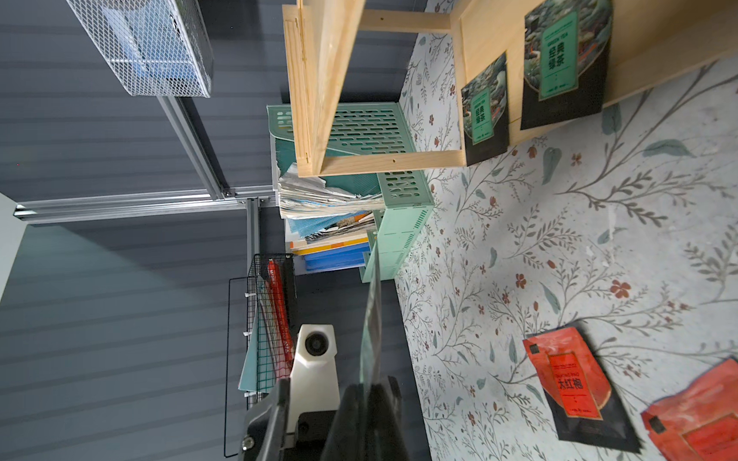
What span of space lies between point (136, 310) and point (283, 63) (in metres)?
0.630

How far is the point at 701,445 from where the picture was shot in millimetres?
177

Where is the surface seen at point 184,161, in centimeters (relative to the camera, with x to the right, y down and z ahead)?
(-44.7, -15.6, 70.2)

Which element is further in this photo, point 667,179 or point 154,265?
point 154,265

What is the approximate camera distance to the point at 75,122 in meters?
0.567

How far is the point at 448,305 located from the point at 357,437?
45.5 centimetres

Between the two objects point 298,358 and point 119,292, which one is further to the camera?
point 119,292

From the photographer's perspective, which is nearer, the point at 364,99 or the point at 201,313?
the point at 364,99

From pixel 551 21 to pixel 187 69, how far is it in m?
0.430

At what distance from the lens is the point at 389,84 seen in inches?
24.98

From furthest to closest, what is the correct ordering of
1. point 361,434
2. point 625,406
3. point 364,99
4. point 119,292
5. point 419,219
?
point 119,292, point 364,99, point 419,219, point 625,406, point 361,434

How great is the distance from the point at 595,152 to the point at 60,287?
104.1 cm

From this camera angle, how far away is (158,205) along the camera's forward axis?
2.542ft

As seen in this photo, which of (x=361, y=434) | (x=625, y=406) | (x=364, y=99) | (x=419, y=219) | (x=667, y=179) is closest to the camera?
(x=361, y=434)

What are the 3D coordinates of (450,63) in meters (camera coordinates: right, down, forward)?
(0.122, -0.231, 0.432)

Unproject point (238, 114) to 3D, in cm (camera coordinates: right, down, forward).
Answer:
(-28.1, -23.3, 62.8)

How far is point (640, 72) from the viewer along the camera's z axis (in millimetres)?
178

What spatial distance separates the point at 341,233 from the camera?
0.615 metres

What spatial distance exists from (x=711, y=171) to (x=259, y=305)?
1.965ft

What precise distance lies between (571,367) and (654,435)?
0.216 feet

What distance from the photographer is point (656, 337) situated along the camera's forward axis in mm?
199

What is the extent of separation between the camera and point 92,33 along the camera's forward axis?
0.349 meters

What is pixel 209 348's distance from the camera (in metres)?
0.677
